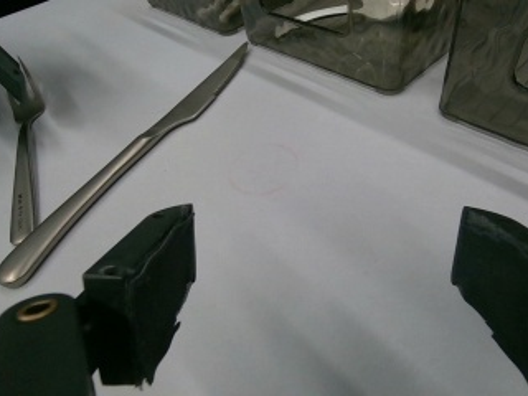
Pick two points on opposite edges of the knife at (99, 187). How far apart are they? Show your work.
Actual span ≈ 22.2 cm
Edges: (1, 282), (247, 48)
Span in the image = √((247 − 1)² + (282 − 48)²) = 340 px
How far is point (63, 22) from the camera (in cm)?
40.1
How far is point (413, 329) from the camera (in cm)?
13.3
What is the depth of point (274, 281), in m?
0.155
